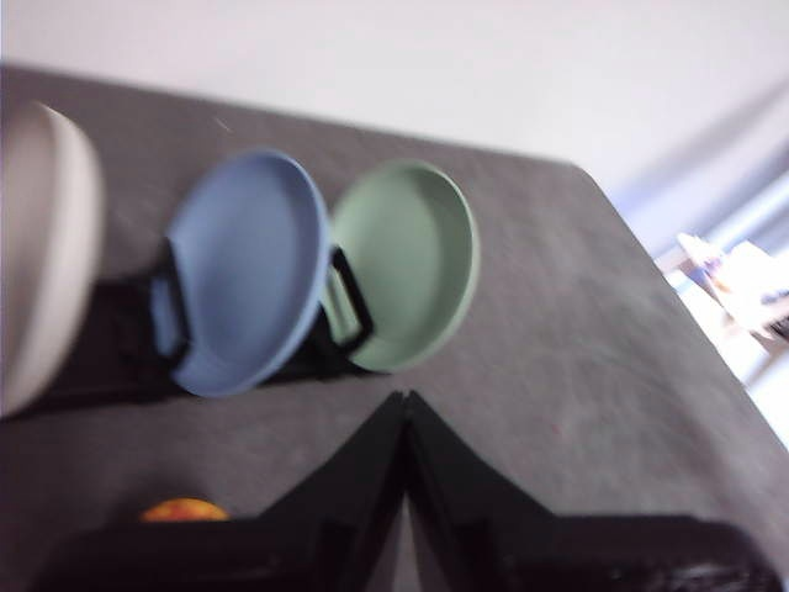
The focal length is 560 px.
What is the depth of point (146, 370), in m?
0.442
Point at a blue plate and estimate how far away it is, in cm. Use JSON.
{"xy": [241, 273], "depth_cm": 46.8}
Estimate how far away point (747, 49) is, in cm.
103.8
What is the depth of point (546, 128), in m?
1.019
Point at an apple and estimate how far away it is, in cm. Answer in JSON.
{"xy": [183, 508], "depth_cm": 37.2}
